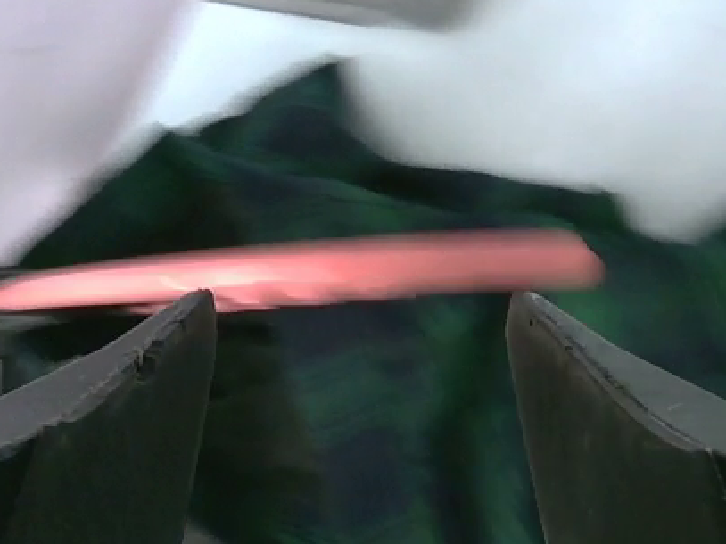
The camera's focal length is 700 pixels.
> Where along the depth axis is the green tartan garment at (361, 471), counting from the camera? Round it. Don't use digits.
Thirty-two centimetres.
